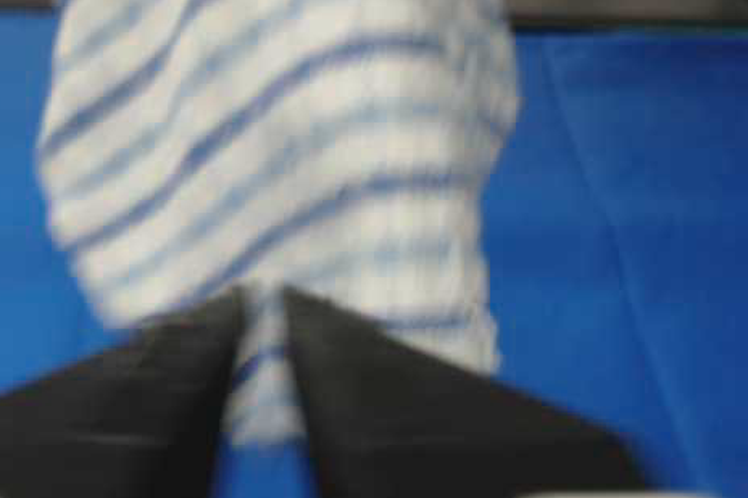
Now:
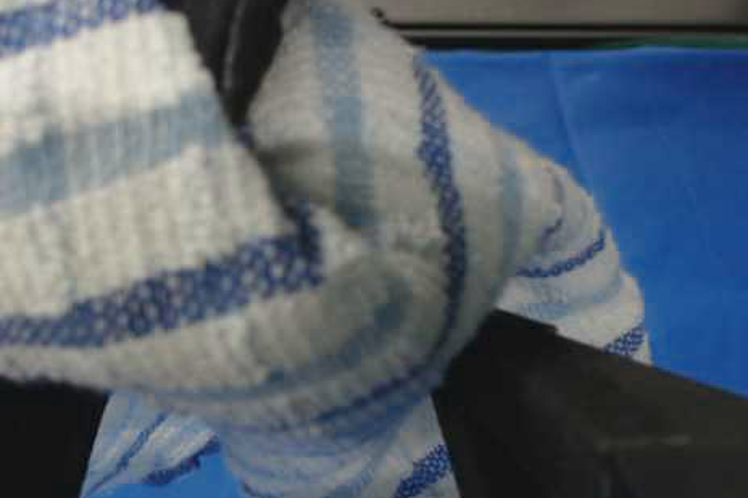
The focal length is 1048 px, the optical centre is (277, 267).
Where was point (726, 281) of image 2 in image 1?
[677, 190]
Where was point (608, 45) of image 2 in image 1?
[592, 33]
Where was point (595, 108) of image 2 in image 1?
[580, 75]
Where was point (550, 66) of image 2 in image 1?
[545, 46]
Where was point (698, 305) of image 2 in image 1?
[654, 205]
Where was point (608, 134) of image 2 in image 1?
[589, 92]
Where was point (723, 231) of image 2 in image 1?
[676, 158]
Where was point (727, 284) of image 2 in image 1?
[678, 192]
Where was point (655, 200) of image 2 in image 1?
[624, 136]
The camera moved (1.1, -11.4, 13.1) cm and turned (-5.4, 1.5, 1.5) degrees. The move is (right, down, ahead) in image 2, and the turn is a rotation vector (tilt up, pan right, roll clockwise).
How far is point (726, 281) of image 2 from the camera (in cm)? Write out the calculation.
Same point in image 1: (677, 190)
Lens distortion: small
Without the rotation = (677, 190) rotated by (5.4, -1.5, -1.5) degrees = (647, 81)
Disparity in y = 81 - 281 = -200 px
Pixels from centre = 81 - 267 = -186 px
Depth = (focal length * move down - pixels from centre * move ahead) / disparity = (1048 * (-11.4) - (-186) * 13.1) / (-200) = (-11947.2 - (-2436.6)) / (-200) = -9510.6 / (-200) = 47.6 cm
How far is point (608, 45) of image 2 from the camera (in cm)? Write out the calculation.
Same point in image 1: (592, 33)
Lens distortion: small
Without the rotation = (592, 33) rotated by (5.4, -1.5, -1.5) degrees = (563, -79)
Disparity in y = -79 - 45 = -124 px
Pixels from centre = -79 - 267 = -346 px
Depth = (focal length * move down - pixels from centre * move ahead) / disparity = (1048 * (-11.4) - (-346) * 13.1) / (-124) = (-11947.2 - (-4532.6)) / (-124) = -7414.6 / (-124) = 59.8 cm
